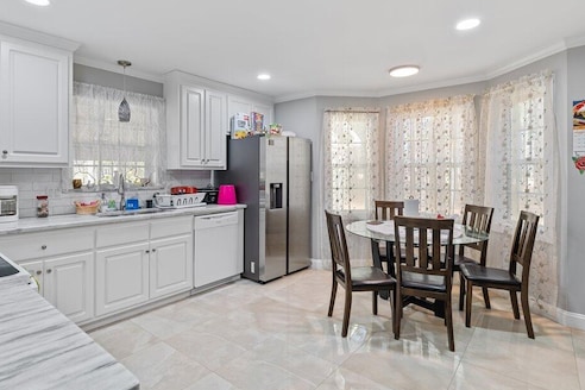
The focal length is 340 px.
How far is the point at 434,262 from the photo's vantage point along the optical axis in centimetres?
261

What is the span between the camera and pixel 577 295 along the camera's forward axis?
307 centimetres

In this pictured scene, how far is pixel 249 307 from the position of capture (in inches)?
130

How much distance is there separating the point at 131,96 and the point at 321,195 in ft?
8.62

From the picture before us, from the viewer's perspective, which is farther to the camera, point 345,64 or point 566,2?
point 345,64

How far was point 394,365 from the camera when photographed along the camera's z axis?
94.1 inches

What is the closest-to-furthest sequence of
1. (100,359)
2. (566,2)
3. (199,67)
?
1. (100,359)
2. (566,2)
3. (199,67)

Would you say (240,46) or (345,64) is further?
(345,64)

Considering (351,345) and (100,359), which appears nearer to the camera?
(100,359)

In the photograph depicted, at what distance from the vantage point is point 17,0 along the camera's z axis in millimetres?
1998

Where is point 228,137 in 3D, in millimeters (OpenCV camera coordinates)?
(-822, -741, 4241)

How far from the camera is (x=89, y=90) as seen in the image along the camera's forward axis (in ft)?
10.2

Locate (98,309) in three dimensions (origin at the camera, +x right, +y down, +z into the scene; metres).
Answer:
(-1.60, 0.93, 2.72)

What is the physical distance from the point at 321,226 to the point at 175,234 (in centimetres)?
205

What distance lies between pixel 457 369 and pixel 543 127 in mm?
2277

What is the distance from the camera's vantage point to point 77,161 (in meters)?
3.09

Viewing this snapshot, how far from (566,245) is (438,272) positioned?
136 cm

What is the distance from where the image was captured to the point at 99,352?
27.1 inches

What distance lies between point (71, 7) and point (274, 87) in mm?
2579

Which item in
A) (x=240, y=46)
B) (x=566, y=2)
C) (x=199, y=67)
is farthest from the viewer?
(x=199, y=67)

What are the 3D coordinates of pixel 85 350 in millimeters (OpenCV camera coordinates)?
(-433, 321, 694)

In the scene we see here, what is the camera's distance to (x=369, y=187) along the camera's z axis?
4.62 metres

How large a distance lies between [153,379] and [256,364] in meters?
0.65
